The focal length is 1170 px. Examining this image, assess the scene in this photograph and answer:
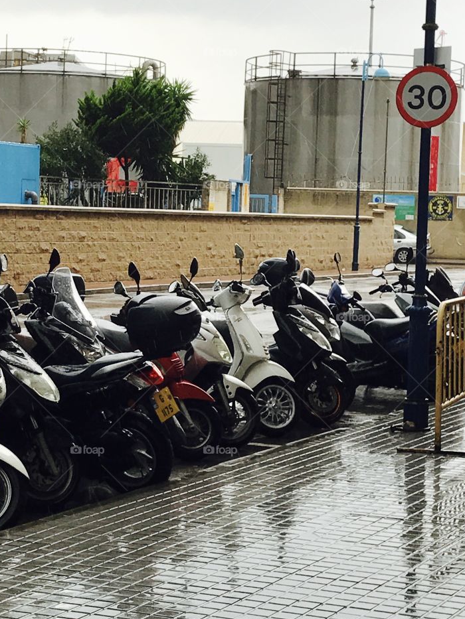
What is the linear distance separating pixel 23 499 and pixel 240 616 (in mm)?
1796

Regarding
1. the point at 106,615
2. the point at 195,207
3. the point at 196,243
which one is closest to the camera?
the point at 106,615

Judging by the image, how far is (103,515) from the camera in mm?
6644

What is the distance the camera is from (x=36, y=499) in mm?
6868

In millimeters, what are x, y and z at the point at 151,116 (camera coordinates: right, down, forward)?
(-4006, -9519, 57540)

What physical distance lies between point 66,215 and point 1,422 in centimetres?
2280

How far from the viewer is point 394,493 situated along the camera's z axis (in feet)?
24.6

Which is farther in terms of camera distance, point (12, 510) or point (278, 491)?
point (278, 491)

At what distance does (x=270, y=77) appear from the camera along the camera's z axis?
64185 millimetres

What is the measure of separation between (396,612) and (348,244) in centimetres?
4037

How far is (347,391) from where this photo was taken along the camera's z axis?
10.1 metres

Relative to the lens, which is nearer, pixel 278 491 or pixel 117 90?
pixel 278 491

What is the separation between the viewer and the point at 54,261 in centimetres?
814

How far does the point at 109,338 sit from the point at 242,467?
144 centimetres

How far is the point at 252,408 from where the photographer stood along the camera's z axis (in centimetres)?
887

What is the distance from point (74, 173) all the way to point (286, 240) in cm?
2018

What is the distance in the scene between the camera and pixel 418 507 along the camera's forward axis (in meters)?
7.15

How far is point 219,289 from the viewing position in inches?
387

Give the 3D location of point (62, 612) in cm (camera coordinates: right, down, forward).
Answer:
(-72, 128, 498)

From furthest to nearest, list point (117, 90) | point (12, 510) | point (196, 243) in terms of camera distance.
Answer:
1. point (117, 90)
2. point (196, 243)
3. point (12, 510)

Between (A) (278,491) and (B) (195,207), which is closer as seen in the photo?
(A) (278,491)

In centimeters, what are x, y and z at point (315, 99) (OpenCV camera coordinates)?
(450, -1146, 6374)

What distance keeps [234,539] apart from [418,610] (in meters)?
1.38
